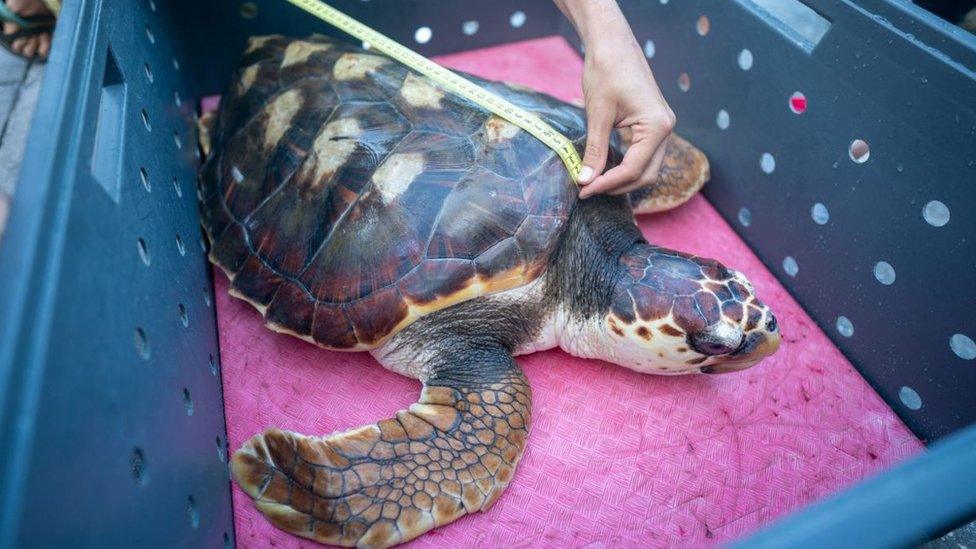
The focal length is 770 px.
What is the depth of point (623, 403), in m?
0.696
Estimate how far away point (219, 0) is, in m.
0.844
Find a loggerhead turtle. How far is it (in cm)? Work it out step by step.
Position in the image: (437, 276)
Edge pixels: (205, 168), (741, 368)
Size in pixels = sqrt((741 - 205)^2 + (368 - 168)^2) = 572 px
True size: about 49.0 cm
Depth = focal length * true size / size in pixels = 770 * 49.0 / 572 = 66.0 cm
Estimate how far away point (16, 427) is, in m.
0.363
